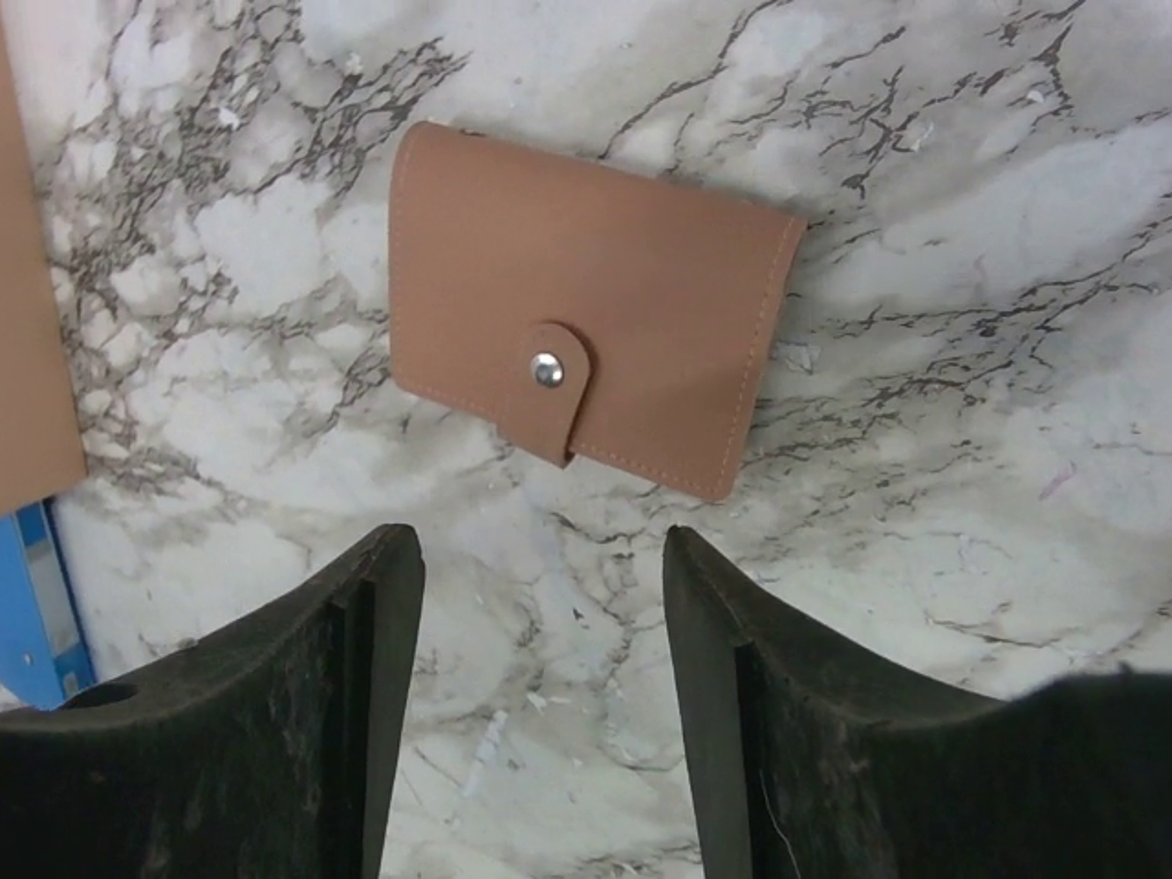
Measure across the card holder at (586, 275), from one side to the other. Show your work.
True span ≈ 7.5 cm
Edges: (536, 454), (606, 170)
Apparent span = √((606 - 536)² + (454 - 170)²) = 292 px
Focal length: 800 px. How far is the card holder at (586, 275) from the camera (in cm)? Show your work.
Distance = focal length · true span / apparent span = 800 · 7.5 / 292 = 20.5 cm
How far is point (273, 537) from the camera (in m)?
0.32
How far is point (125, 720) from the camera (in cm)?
6.1
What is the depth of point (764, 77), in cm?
17.7
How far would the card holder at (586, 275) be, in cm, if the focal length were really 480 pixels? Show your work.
Distance = focal length · true span / apparent span = 480 · 7.5 / 292 = 12.3 cm
